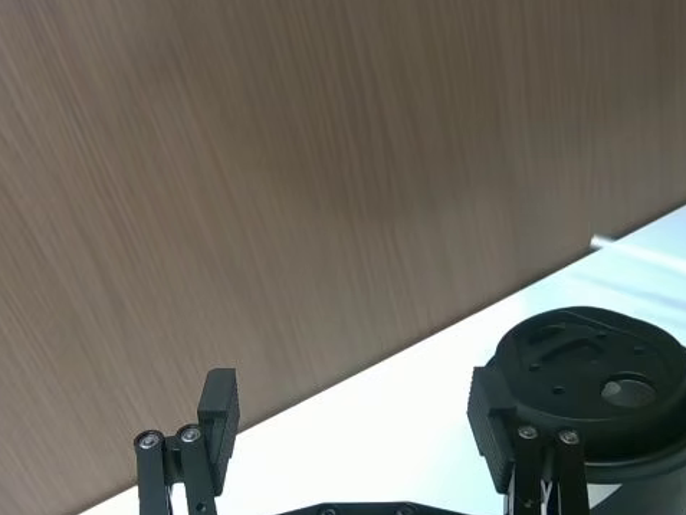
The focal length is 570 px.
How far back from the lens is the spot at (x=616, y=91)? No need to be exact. 486 millimeters
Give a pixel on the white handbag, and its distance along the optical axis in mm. I can't find the white handbag in this picture.
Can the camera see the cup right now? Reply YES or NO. YES
